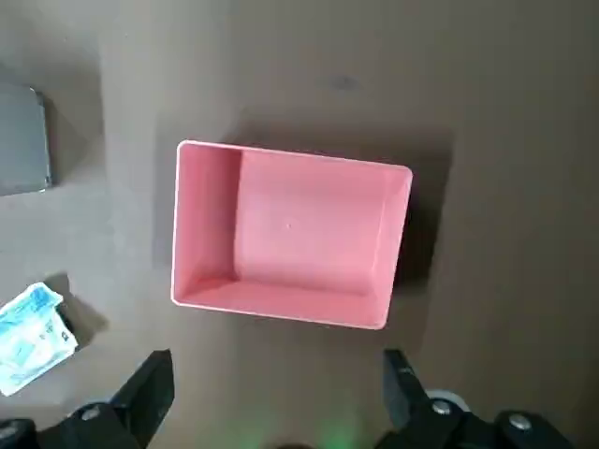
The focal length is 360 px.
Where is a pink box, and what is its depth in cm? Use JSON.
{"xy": [290, 236], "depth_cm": 61.1}
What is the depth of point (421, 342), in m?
0.646
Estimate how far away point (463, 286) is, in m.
0.621
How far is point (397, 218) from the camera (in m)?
0.522
